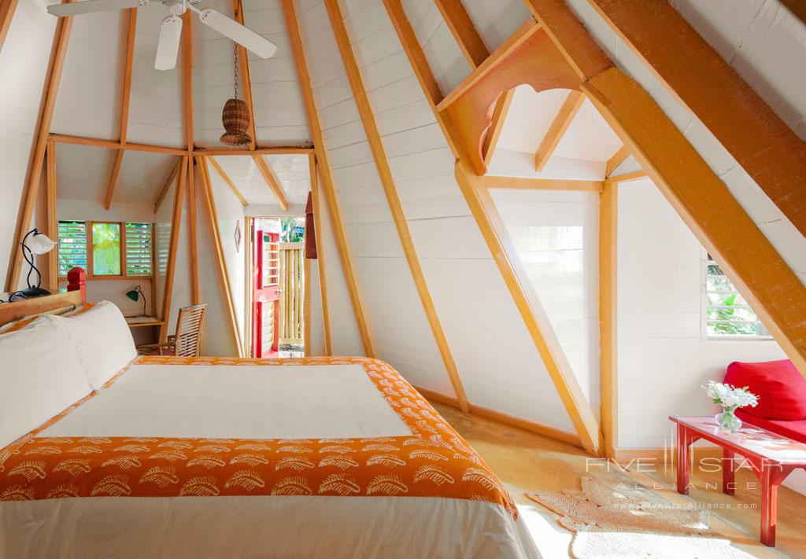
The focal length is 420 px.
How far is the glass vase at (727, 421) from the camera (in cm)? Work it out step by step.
Endpoints: (715, 420), (741, 420)
True size: about 15.1 cm
Size in the image = 741 - 715 = 26 px
Depth = focal length * true size / size in the image = 420 * 15.1 / 26 = 243.9 cm
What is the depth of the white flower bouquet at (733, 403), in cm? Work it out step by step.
Endpoints: (708, 396), (756, 396)
True size: about 28.2 cm
Size in the image = 756 - 708 = 48 px
Depth = focal length * true size / size in the image = 420 * 28.2 / 48 = 246.8 cm
